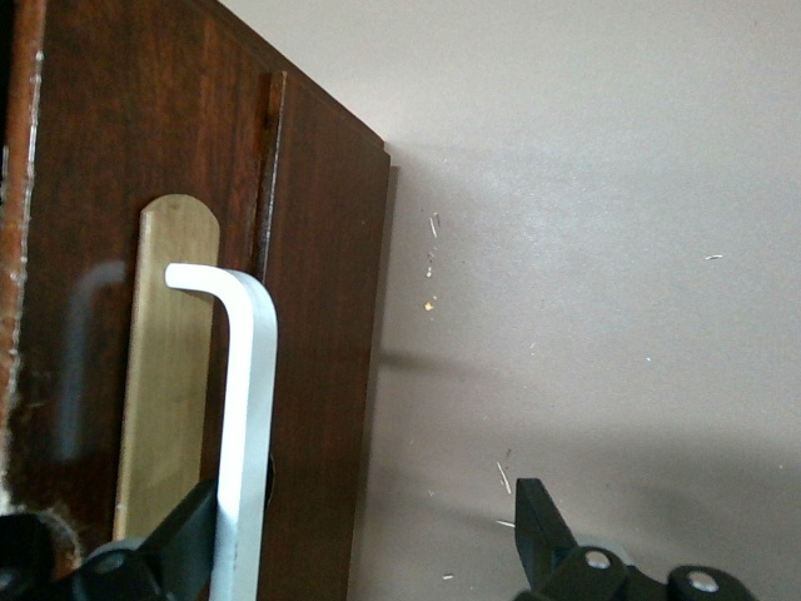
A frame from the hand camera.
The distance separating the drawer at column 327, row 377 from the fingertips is 7 centimetres.
